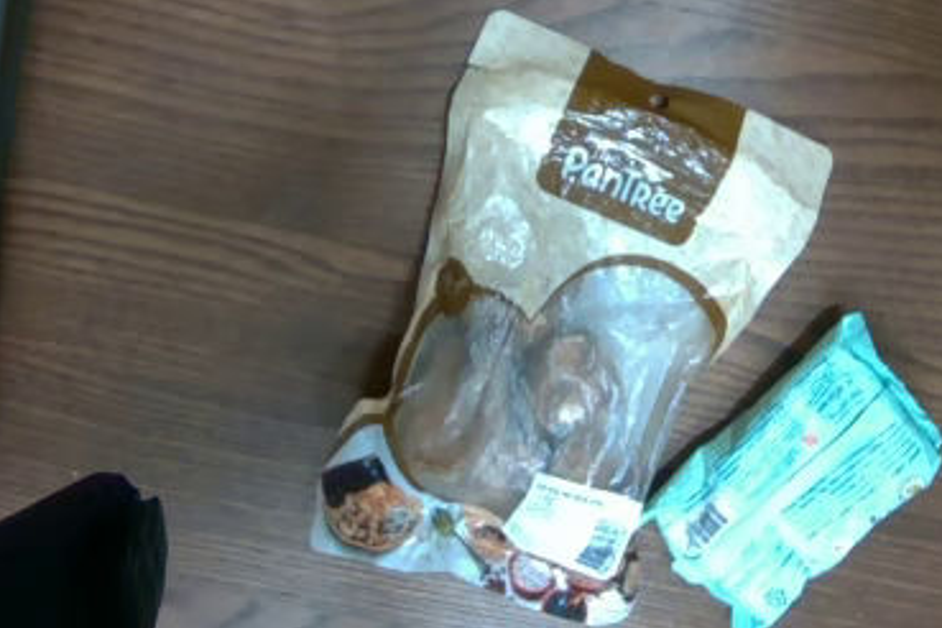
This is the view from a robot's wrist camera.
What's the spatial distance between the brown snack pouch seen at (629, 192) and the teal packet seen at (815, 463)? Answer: Approximately 13.6 centimeters.
